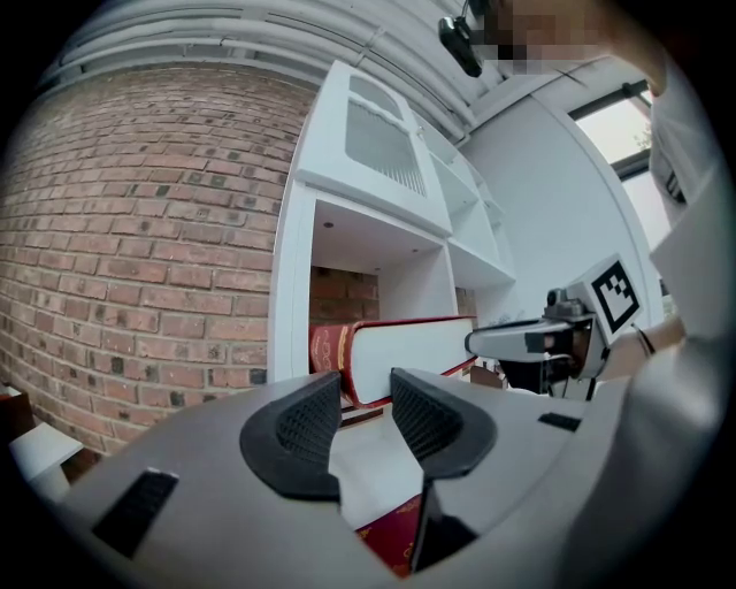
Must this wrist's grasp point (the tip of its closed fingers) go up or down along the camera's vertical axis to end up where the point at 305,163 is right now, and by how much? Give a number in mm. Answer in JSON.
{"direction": "up", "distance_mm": 202}

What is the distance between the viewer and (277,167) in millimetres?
473

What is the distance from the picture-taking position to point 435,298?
0.33 metres

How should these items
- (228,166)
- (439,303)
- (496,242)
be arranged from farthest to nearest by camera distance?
1. (496,242)
2. (228,166)
3. (439,303)

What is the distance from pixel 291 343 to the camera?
0.472 feet

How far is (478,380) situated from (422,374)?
0.82 metres

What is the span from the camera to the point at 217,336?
32.1 cm

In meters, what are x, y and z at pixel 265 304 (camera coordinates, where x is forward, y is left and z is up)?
(0.396, 0.252, -0.034)

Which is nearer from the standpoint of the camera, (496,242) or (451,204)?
(451,204)

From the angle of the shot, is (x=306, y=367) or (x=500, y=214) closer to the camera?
(x=306, y=367)

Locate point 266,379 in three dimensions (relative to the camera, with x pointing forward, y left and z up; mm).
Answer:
(360, 242, -214)

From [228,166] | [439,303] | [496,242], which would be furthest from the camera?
[496,242]

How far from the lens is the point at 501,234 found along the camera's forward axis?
0.76 meters

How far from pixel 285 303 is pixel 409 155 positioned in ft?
1.29

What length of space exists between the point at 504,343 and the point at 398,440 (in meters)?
0.41

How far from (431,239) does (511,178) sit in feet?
3.92

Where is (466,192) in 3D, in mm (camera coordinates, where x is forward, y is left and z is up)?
(576, -396, 388)

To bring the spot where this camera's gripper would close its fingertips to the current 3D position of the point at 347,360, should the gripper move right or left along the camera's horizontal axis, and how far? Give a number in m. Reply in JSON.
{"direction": "left", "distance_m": 0.020}

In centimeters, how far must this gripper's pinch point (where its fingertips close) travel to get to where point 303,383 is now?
4.9

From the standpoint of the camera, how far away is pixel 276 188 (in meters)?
0.46

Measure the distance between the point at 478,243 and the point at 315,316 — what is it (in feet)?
2.18

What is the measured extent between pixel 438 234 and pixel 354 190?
0.614 feet

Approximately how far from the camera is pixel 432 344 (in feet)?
0.47

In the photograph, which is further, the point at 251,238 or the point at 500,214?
the point at 500,214

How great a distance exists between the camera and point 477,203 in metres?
0.61

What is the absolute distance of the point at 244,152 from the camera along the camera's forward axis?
0.41 m

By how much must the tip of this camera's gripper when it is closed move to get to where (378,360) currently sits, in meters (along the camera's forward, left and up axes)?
(0.007, -0.001, 0.004)
